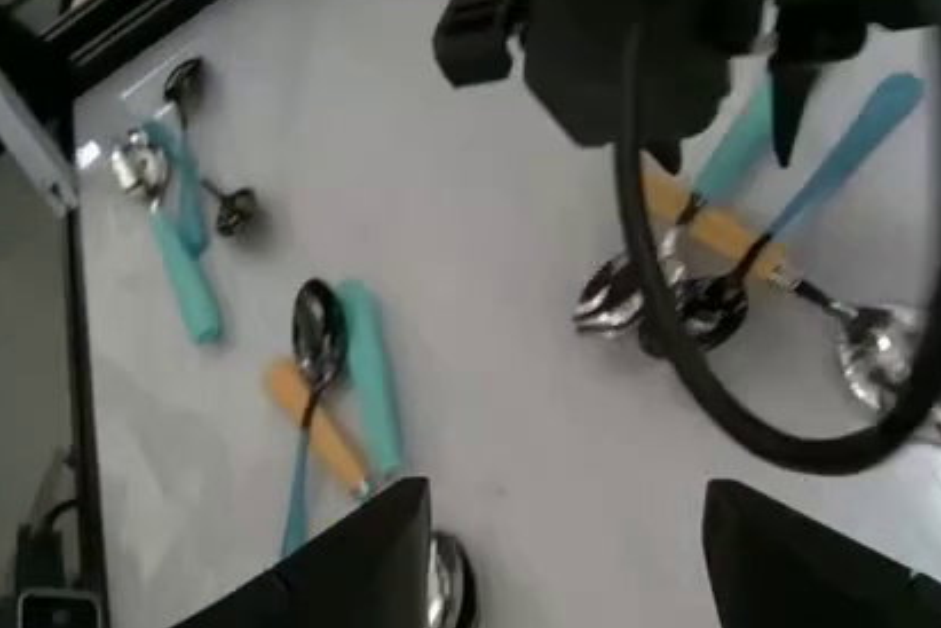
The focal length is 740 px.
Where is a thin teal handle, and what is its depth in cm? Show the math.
Location: (891, 104)
Edge pixels: (768, 234), (915, 77)
Apparent size = √((915 − 768)² + (234 − 77)²) = 215 px
True size ≈ 9.2 cm
Depth = focal length × true size ÷ apparent size = 740 × 9.2 ÷ 215 = 31.7 cm
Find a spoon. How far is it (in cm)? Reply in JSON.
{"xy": [321, 342], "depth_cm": 37.3}
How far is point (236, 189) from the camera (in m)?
0.466
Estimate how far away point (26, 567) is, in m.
0.374
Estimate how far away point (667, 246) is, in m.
0.338
